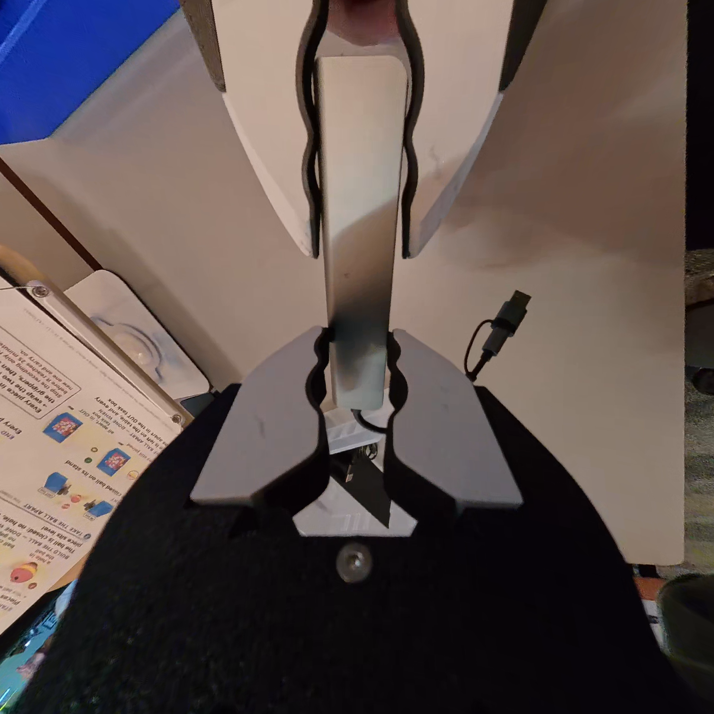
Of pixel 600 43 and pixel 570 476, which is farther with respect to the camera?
pixel 600 43

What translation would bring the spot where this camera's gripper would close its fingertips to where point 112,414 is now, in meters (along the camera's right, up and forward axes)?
(-0.286, -0.078, 0.208)

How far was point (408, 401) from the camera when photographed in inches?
3.41

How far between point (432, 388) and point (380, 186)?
0.226 feet

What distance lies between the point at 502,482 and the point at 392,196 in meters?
0.09

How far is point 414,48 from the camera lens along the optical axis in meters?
0.08

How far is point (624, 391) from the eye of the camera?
315mm

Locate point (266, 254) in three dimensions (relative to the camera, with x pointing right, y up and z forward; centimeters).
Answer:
(-10.0, 11.3, 33.1)

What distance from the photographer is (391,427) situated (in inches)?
3.11

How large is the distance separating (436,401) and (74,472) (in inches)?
17.18

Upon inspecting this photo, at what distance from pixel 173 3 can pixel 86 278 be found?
0.35 m

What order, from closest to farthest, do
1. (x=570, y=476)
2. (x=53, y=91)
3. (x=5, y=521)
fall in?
(x=570, y=476), (x=53, y=91), (x=5, y=521)

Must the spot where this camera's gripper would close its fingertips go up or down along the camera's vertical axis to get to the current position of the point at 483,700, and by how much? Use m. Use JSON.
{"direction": "down", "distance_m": 0.053}

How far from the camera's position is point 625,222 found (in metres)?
0.23

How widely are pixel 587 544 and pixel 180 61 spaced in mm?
385

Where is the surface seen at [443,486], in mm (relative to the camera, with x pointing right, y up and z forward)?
(19, -28, 64)

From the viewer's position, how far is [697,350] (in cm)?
28.8

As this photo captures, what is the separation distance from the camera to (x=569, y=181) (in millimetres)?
227

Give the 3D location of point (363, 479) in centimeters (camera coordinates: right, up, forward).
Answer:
(0.9, -18.9, 46.3)

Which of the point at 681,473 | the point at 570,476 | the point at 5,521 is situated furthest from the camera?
the point at 681,473

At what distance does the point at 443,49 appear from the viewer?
0.08 m

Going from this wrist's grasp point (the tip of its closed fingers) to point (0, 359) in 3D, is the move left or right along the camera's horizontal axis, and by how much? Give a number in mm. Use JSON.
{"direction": "left", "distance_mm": 356}

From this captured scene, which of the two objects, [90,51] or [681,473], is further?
[681,473]

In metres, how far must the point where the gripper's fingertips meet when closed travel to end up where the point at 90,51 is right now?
0.30

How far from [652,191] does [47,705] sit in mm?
352

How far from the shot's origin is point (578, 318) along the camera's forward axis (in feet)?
0.93
